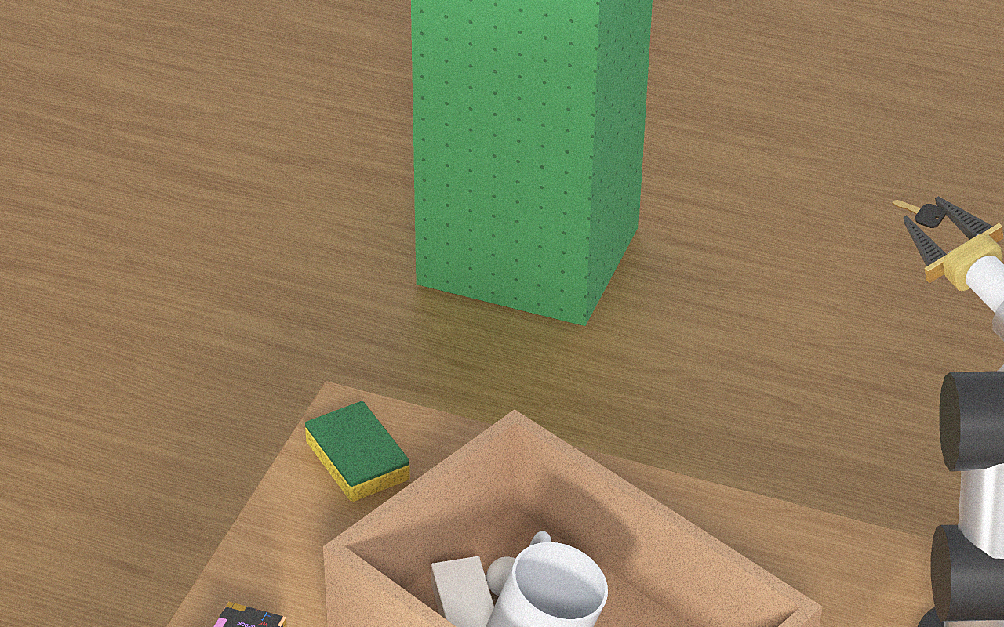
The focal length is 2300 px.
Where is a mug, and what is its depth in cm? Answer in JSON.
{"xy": [551, 588], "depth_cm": 217.5}
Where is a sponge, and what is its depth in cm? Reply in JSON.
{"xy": [357, 451], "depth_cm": 236.1}
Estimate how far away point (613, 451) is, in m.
3.449
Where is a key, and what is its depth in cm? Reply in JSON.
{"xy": [924, 213], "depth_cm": 239.7}
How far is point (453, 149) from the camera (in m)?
3.535
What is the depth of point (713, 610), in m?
2.177
